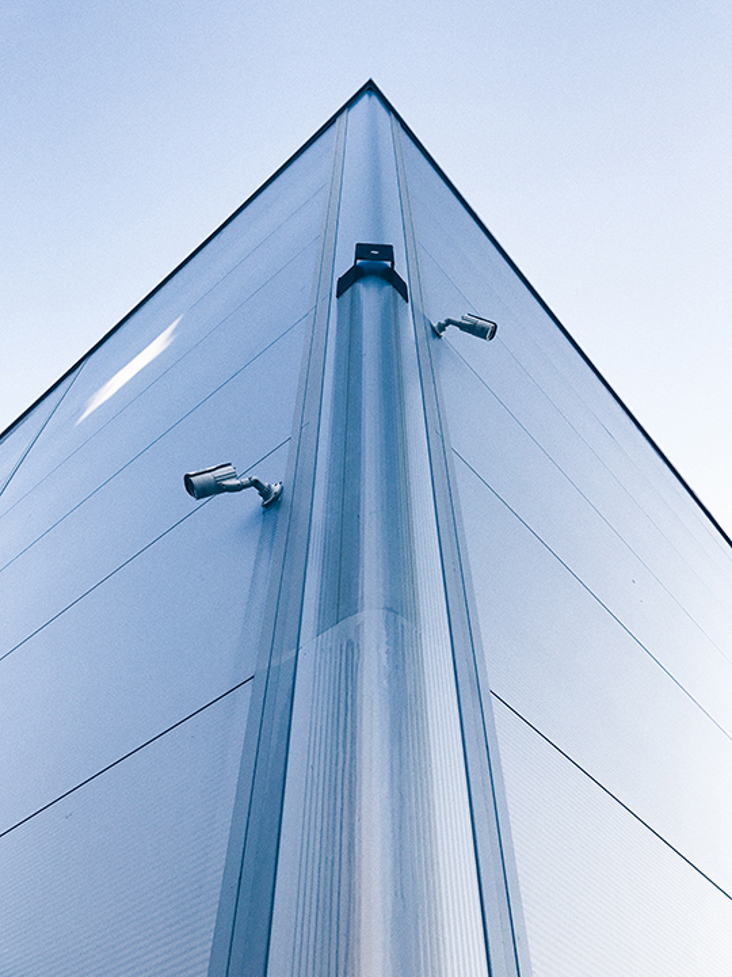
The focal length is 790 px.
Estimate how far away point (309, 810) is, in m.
1.536
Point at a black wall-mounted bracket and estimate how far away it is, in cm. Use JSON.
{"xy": [373, 267], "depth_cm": 274.2}
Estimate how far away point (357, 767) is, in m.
1.539
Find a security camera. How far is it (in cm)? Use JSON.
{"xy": [228, 483], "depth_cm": 218.4}
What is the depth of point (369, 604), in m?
1.757
